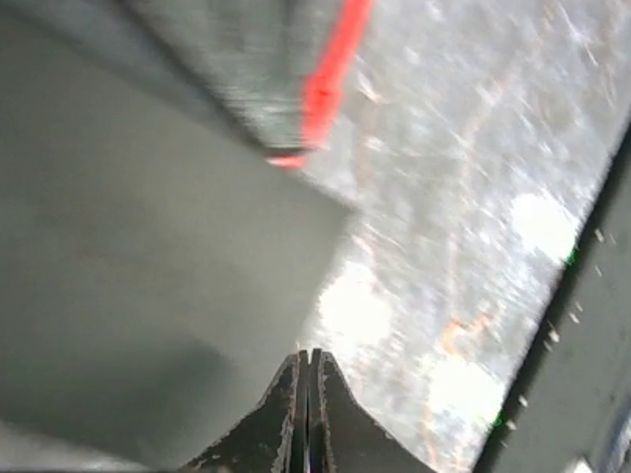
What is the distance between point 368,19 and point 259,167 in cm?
8.3

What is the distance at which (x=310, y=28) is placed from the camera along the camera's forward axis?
0.732ft

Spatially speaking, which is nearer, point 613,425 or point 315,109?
point 315,109

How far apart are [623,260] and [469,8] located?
137 mm

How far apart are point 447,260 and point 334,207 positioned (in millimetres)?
66

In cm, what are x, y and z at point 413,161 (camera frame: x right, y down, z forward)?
(3.8, -2.9, 24.1)

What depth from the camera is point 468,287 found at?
0.820 feet

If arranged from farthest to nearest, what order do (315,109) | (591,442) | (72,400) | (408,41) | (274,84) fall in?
(591,442) > (408,41) > (315,109) > (274,84) > (72,400)

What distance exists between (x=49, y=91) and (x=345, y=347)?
12.9 centimetres

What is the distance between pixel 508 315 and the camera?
258 mm

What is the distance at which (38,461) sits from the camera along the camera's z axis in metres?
0.173

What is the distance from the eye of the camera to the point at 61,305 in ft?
0.526

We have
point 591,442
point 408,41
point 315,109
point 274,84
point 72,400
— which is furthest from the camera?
point 591,442

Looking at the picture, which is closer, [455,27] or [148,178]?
[148,178]

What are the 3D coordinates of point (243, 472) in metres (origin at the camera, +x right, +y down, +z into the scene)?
(-0.009, 0.030, 0.076)

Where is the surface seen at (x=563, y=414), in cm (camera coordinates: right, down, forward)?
(11.1, 8.0, 26.7)

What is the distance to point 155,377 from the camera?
169mm

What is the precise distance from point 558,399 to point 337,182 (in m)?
0.143

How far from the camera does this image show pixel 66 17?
18.2 centimetres

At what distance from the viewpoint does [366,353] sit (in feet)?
0.748

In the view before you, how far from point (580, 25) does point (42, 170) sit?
0.240 m

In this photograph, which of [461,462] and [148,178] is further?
[461,462]

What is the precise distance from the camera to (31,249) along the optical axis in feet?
0.520
